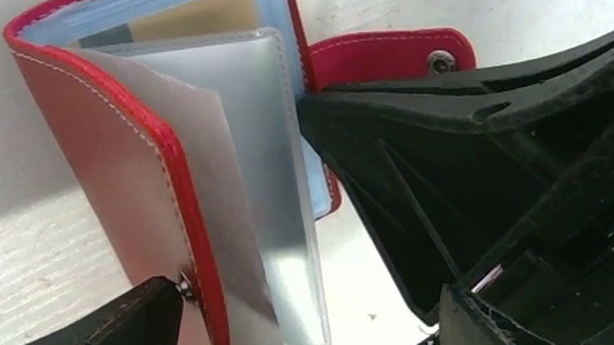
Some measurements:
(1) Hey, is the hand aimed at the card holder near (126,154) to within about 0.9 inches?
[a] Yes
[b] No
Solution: [b] No
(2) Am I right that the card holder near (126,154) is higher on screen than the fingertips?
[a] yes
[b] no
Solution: [a] yes
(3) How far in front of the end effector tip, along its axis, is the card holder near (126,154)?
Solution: 0.005 meters.
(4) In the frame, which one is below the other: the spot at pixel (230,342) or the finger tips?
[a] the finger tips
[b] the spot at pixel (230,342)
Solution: [b] the spot at pixel (230,342)
